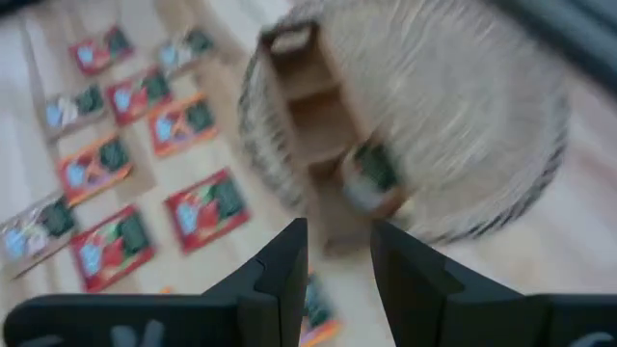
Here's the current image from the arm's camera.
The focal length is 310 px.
**Question:** How far from the camera would you say the spot at pixel (208, 257) is?
**Answer:** The depth is 30.9 centimeters.

**Question:** Which is nearer in depth, the spot at pixel (191, 262) or the spot at pixel (290, 85)?
**Answer:** The spot at pixel (191, 262) is in front.

**Question:** Camera-to-spot at pixel (32, 164) range?
**Answer:** I'd estimate 36.6 centimeters.

**Question:** Quick one: the spot at pixel (496, 47) nearer the lens than the spot at pixel (193, 316)? True or false?
**Answer:** false

**Question:** How far off is the spot at pixel (399, 107) from whoever took this picture?
**Answer:** 36.0 centimeters or so.

**Question:** What's the as-the-crow-flies distance from the spot at pixel (32, 164) to the spot at pixel (290, 85)?
**Answer:** About 31.9 centimeters.

**Question:** Could you work out the distance between the spot at pixel (193, 316) and the spot at pixel (191, 262)?
**Answer:** Straight line: 29.8 centimeters.

**Question:** The spot at pixel (496, 47) is how far from the spot at pixel (208, 257)?
**Answer:** Somewhere around 42.0 centimeters.

